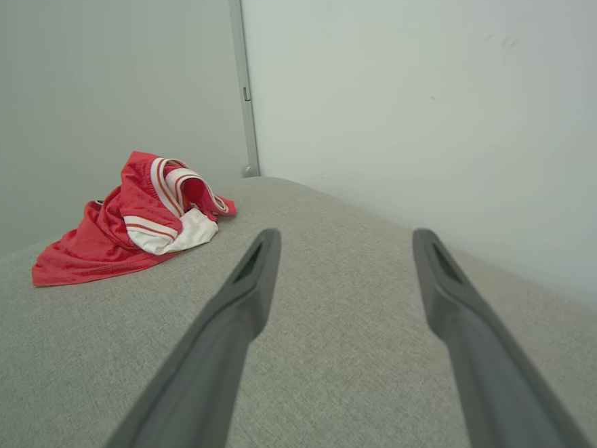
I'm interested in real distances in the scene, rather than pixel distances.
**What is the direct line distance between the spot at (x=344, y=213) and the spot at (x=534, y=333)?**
The vector from the spot at (x=344, y=213) to the spot at (x=534, y=333) has a length of 302 mm.

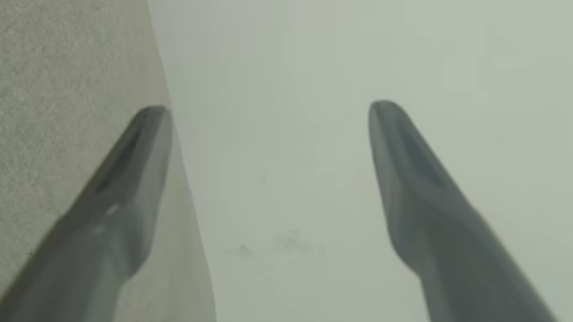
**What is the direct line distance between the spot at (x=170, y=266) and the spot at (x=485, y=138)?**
The vector from the spot at (x=170, y=266) to the spot at (x=485, y=138) has a length of 558 mm.

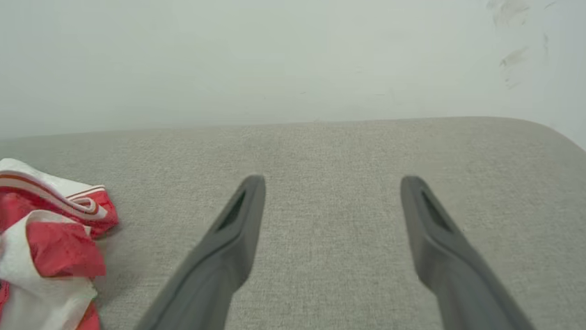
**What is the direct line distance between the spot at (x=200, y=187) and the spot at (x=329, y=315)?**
The vector from the spot at (x=200, y=187) to the spot at (x=329, y=315) has a length of 182 mm.

